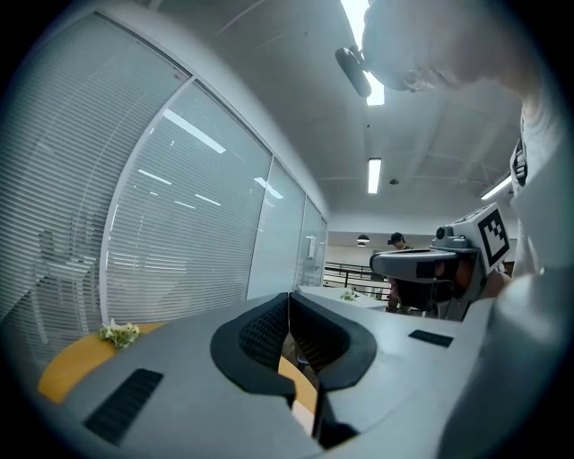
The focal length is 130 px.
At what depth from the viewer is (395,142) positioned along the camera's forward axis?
2257 mm

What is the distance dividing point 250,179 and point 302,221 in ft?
4.69

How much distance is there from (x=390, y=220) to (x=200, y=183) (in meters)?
5.06

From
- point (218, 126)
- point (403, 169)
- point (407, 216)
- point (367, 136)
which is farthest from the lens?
point (407, 216)

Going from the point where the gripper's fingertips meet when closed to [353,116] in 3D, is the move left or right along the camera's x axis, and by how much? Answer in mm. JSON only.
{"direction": "right", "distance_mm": 1292}

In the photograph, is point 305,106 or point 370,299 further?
point 305,106

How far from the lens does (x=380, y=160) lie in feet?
6.37

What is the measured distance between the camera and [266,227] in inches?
61.21

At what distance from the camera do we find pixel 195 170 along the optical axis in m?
0.80

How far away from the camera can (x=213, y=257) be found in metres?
0.96

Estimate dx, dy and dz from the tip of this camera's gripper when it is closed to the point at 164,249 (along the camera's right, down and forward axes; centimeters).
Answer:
(-75.0, 7.4, 54.0)

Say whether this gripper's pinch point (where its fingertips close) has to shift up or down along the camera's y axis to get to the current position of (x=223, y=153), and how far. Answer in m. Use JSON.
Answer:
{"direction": "up", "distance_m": 0.689}

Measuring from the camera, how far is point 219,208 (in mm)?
1001

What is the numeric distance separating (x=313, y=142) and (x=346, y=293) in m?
3.17

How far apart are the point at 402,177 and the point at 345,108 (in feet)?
9.25

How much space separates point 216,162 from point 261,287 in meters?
1.34

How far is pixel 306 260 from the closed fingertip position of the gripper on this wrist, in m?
2.70

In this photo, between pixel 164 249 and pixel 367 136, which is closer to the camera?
pixel 164 249

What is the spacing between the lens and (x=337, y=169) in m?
3.57

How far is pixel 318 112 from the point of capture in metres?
2.10

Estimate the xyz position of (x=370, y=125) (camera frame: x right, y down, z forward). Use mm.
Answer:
(1728, -2127, 2121)

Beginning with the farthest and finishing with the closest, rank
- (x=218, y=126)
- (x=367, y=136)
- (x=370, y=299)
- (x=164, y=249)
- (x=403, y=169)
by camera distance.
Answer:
(x=403, y=169) > (x=367, y=136) > (x=370, y=299) > (x=218, y=126) > (x=164, y=249)

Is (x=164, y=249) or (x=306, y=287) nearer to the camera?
(x=164, y=249)

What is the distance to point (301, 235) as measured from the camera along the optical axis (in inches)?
97.19

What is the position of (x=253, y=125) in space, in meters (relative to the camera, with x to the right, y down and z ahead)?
(-0.370, -1.135, 1.256)

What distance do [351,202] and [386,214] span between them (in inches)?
50.44

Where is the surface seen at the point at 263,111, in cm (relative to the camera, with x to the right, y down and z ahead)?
(-30.3, -149.8, 139.2)
